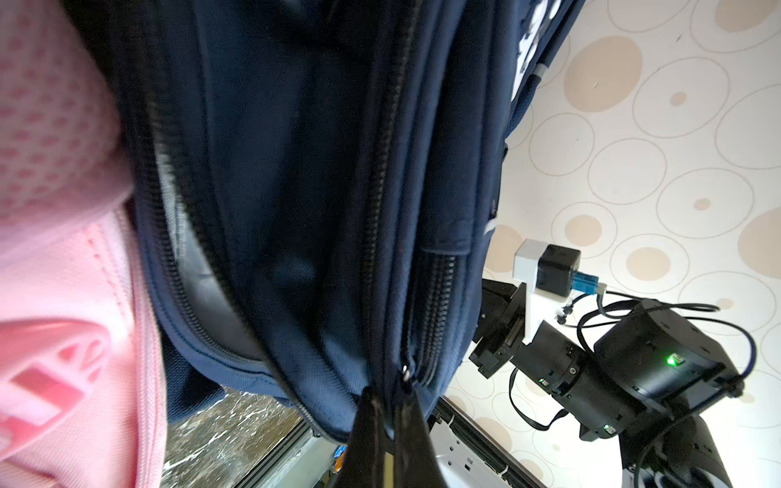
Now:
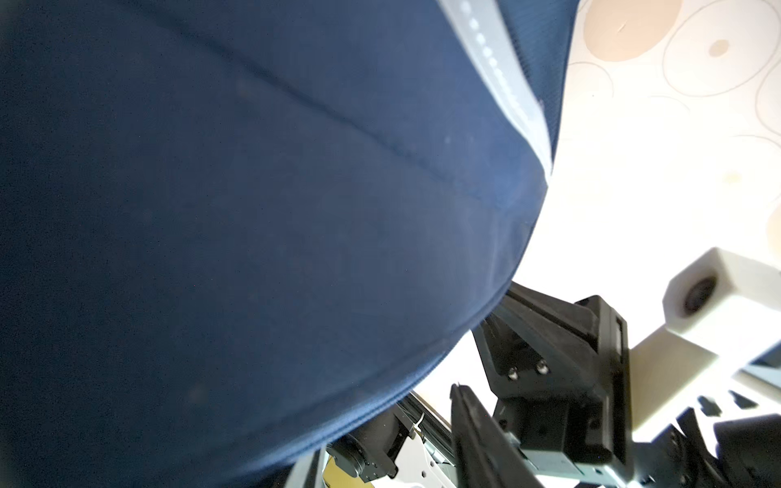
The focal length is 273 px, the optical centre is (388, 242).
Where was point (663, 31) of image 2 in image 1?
[630, 87]
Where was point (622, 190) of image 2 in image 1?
[610, 217]
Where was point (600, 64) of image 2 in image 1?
[581, 114]
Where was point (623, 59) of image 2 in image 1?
[600, 110]
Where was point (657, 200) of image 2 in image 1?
[642, 224]
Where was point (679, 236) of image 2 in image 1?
[665, 254]
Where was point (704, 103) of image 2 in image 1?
[672, 143]
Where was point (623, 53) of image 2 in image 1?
[599, 105]
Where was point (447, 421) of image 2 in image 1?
[475, 423]
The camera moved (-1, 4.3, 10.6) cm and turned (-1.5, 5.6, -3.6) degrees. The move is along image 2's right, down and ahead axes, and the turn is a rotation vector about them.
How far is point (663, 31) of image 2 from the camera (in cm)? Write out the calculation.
In image 1: (630, 87)
Lens distortion: small, but non-square pixels can throw off triangulation
Depth by eye ~ 37.3 cm
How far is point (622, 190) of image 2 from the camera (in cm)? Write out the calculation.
In image 1: (610, 217)
Lens distortion: small
Corrected for the turn = (610, 217) rotated by (1.5, -5.6, 3.6) degrees = (570, 224)
Parallax in x = 570 - 622 = -52 px
Pixels from centre = 570 - 388 = 182 px
Depth = (focal length * move right - pixels from centre * move ahead) / parallax = (273 * (-1) - 182 * 10.6) / (-52) = (-273 - 1929.2) / (-52) = -2202.2 / (-52) = 42.3 cm
